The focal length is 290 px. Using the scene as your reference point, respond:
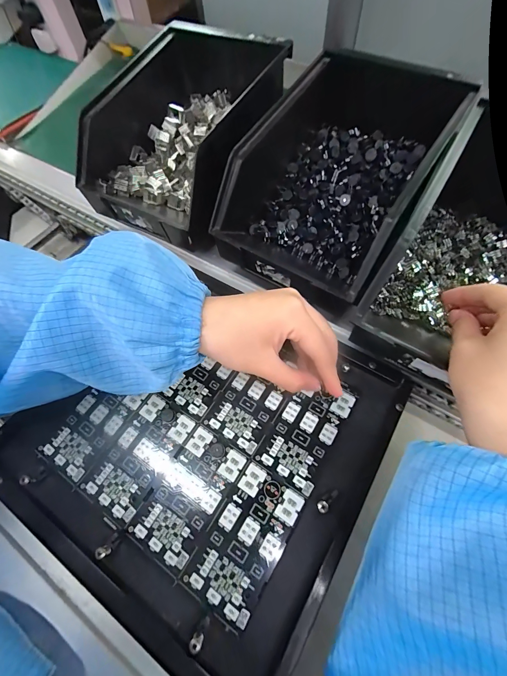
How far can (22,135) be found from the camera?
0.529m

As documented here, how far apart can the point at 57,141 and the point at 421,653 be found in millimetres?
783

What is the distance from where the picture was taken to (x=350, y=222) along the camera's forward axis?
316mm

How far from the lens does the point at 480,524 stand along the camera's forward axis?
14.3 cm

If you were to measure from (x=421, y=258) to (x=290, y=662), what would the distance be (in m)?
0.353

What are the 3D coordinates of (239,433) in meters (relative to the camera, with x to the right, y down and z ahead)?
(-0.013, 0.087, 0.267)

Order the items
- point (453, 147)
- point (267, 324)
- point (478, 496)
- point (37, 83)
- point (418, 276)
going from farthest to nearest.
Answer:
point (37, 83)
point (418, 276)
point (453, 147)
point (267, 324)
point (478, 496)

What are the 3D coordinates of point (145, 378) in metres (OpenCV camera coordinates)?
(-0.079, 0.030, 0.217)

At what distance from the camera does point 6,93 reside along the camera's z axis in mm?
696

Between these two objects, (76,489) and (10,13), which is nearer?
(76,489)

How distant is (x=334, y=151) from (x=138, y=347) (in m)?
0.310

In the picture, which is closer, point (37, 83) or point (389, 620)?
point (389, 620)

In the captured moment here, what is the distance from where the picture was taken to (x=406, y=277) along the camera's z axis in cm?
30.8

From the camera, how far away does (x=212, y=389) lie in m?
0.288

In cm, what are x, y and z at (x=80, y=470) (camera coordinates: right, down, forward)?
(-15.3, 11.6, 26.0)

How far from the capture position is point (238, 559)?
22.5 cm

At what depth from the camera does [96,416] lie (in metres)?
0.282

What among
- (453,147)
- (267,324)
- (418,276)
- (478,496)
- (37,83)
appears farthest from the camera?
(37,83)

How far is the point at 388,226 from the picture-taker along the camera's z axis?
218 millimetres

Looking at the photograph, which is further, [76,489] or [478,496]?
[76,489]

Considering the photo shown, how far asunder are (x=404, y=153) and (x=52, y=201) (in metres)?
0.488

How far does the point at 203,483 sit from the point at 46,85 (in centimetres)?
93.7

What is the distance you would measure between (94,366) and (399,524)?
20.4 centimetres
